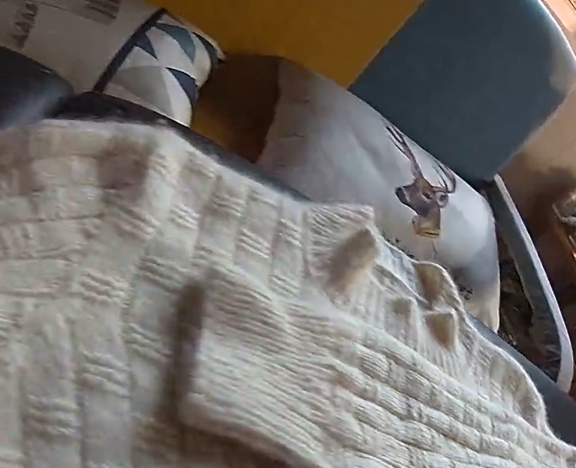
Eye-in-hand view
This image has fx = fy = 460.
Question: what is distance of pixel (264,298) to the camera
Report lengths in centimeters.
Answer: 19

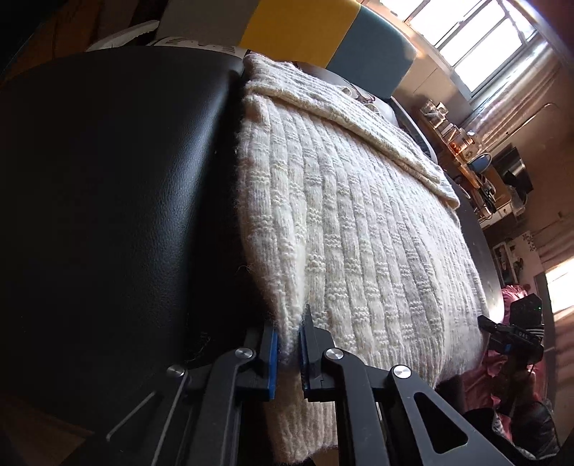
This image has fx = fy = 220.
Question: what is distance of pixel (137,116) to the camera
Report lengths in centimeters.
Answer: 16

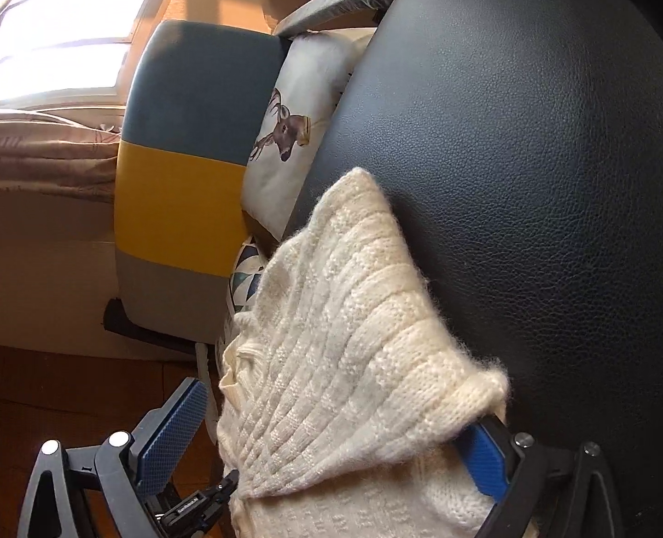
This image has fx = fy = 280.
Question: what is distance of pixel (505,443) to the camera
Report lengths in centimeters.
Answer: 6

